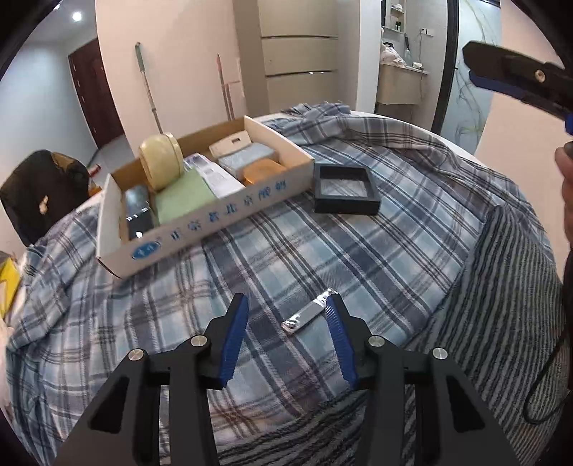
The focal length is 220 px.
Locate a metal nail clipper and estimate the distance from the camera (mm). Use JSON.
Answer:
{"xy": [306, 317], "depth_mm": 150}

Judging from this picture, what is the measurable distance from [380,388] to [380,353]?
1.6 centimetres

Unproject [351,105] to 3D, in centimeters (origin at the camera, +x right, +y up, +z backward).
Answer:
(52.9, 110.3, -148.5)

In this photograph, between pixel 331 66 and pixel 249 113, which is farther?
pixel 249 113

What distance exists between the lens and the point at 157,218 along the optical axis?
0.221 meters

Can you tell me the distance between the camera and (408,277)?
0.558 ft

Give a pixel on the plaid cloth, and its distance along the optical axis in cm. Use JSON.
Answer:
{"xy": [394, 251], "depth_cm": 18.9}

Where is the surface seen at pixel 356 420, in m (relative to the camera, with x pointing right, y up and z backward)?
(0.041, -0.104, -0.093)

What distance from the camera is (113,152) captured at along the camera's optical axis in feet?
7.830

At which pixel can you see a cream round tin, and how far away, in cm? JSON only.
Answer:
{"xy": [161, 161], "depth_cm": 22.4}

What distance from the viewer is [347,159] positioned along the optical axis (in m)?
0.294

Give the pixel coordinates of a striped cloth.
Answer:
(501, 322)

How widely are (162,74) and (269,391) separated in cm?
169.7

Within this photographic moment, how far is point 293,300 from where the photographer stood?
0.165 metres

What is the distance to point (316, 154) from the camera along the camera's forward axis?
30.5cm

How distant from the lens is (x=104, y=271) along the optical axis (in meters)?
0.187

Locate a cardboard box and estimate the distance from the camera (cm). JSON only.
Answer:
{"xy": [229, 211], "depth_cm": 20.3}

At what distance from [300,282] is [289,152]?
159 millimetres

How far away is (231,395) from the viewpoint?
116 millimetres

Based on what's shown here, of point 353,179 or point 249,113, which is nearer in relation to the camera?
point 353,179

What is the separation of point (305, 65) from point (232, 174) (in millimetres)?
1234

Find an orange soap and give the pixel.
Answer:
(263, 172)

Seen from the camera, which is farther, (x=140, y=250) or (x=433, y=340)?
(x=140, y=250)
